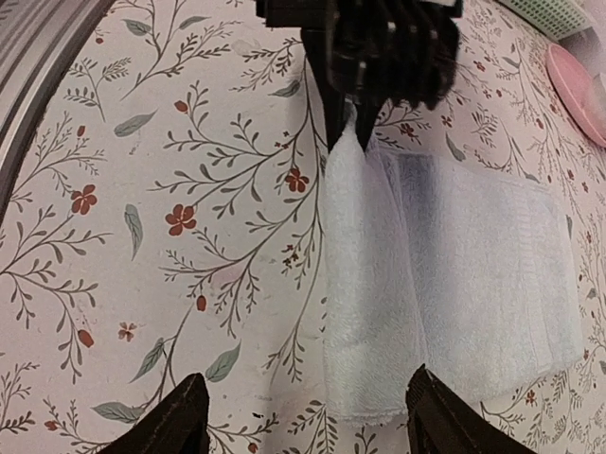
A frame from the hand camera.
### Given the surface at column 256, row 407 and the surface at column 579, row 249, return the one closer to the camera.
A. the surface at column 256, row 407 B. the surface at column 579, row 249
A

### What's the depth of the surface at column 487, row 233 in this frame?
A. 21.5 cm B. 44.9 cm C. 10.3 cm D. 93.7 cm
A

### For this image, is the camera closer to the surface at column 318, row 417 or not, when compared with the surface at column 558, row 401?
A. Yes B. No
A

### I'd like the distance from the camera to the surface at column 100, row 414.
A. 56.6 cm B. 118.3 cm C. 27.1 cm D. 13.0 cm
D

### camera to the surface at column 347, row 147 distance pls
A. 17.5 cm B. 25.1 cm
A

